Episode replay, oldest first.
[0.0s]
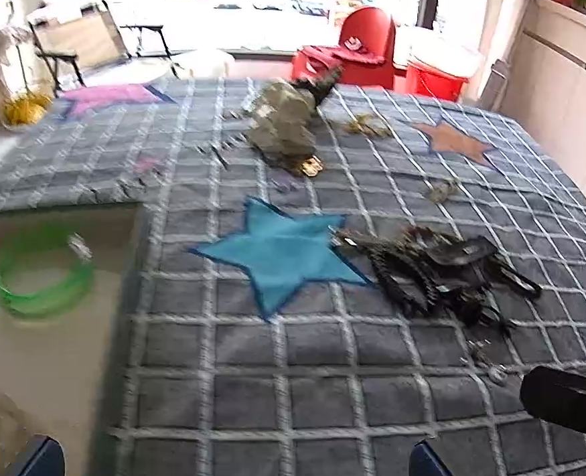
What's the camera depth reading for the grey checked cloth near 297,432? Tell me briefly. The grey checked cloth near 297,432 sits about 20.2 centimeters away.
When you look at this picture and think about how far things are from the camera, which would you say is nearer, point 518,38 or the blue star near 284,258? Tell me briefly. The blue star near 284,258 is closest.
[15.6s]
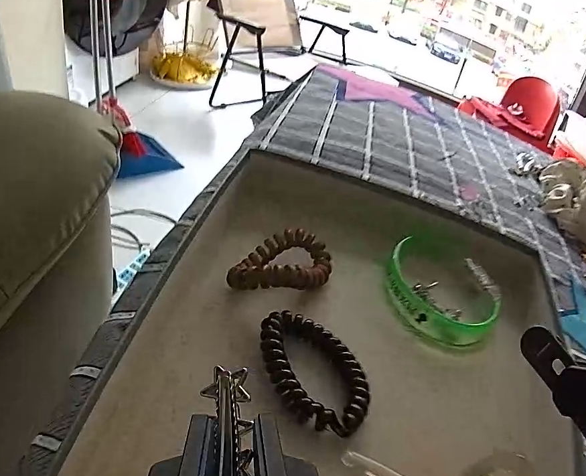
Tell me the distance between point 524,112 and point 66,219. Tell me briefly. 193.9 centimeters
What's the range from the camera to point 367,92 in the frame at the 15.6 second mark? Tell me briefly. Point 367,92 in the frame at the 15.6 second mark sits about 52.7 centimeters away.
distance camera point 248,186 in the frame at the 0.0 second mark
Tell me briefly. Roughly 37.1 centimeters.
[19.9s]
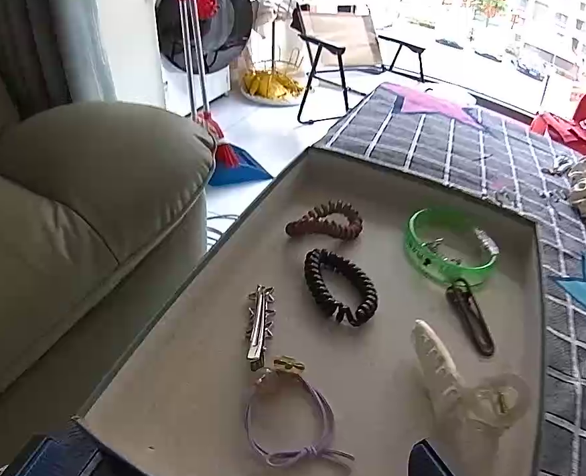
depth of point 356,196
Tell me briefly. Looks like 35.4 centimeters.
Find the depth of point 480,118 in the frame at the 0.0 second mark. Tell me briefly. About 62.9 centimeters from the camera.
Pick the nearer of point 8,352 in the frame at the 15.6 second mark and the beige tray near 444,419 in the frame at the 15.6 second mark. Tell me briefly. Looks like the beige tray near 444,419 in the frame at the 15.6 second mark.
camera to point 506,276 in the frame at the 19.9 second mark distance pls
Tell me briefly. 29.9 centimeters.
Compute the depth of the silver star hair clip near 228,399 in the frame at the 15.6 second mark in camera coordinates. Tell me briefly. I'd say 12.3 centimeters.
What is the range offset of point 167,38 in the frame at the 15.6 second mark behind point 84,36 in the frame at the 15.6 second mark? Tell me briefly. Approximately 59.4 centimeters.
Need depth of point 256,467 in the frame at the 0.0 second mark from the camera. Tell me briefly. It's roughly 18.5 centimeters from the lens.
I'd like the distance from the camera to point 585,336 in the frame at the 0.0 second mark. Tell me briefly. That's 28.7 centimeters.
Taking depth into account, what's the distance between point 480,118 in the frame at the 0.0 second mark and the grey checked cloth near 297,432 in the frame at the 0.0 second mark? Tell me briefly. Roughly 61.4 centimeters.
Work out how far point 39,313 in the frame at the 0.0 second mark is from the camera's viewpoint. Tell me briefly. 23.4 centimeters from the camera.
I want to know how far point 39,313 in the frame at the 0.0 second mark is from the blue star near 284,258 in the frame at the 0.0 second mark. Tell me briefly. roughly 17.7 centimeters
